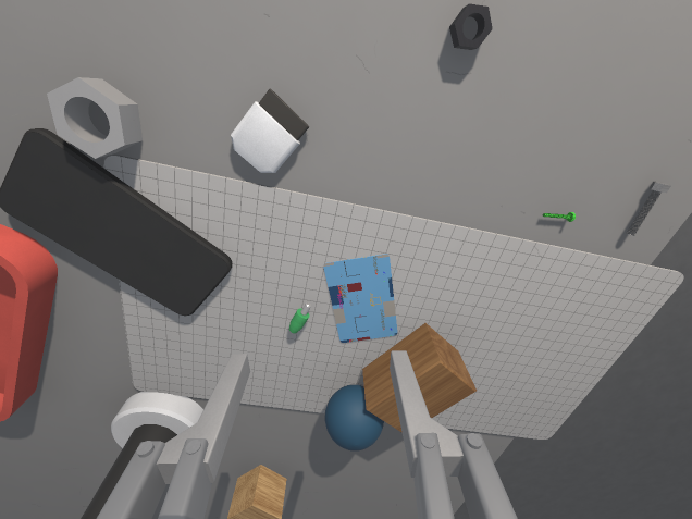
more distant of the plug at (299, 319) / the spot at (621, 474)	spot at (621, 474)
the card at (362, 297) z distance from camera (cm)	27.0
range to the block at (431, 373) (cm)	24.9
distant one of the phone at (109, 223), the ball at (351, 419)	ball
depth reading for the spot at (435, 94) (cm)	20.2
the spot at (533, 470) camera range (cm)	174.3
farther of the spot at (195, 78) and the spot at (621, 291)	spot at (621, 291)
